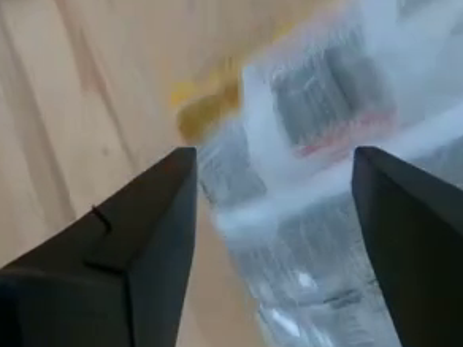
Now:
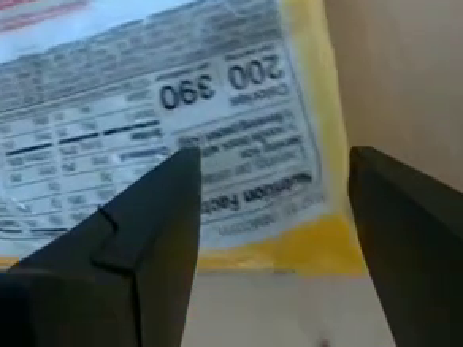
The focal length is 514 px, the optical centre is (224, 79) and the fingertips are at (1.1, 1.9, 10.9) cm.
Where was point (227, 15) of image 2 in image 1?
out of view
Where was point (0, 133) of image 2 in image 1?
[356, 263]
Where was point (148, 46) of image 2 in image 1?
out of view
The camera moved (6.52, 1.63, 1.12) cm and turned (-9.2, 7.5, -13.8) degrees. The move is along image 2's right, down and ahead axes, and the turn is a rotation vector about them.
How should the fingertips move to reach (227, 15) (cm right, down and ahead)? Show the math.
Same point in image 1: out of view, so can't triangulate
Depth by eye ≈ 11.0 cm
Right of the camera = (x − centre x) × depth ÷ focal length = (227 − 224) × 11.0 ÷ 514 = 0.1 cm
Down from the camera = (y − centre y) × depth ÷ focal length = (15 − 79) × 11.0 ÷ 514 = -1.4 cm
From the fingertips = (right, down, depth) − fingertips = (0.1, -1.4, 11.0) − (1.1, 1.9, 10.9) = (-1.0, -3.3, 0.1) cm
Is that point where the fingertips would close? no
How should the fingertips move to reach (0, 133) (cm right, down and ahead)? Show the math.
Same point in image 1: (356, 263)
Lens distortion: small
Without the rotation = (356, 263) rotated by (9.2, -7.5, 13.8) degrees = (248, 189)
Disparity in x = 248 − 0 = 248 px
Pixels from centre = 248 − 224 = 24 px
Depth = (focal length × move right − pixels from centre × move ahead) ÷ disparity = (514 × 6.52 − 24 × 1.12) ÷ 248 = (3351.28 − 26.88) ÷ 248 = 3324.4 ÷ 248 = 13.4 cm
Right of the camera = (x − centre x) × depth ÷ focal length = (0 − 224) × 13.4 ÷ 514 = -5.8 cm
Down from the camera = (y − centre y) × depth ÷ focal length = (133 − 79) × 13.4 ÷ 514 = 1.4 cm
From the fingertips = (right, down, depth) − fingertips = (-5.8, 1.4, 13.4) − (1.1, 1.9, 10.9) = (-6.9, -0.5, 2.5) cm
Is that point where the fingertips would close? no
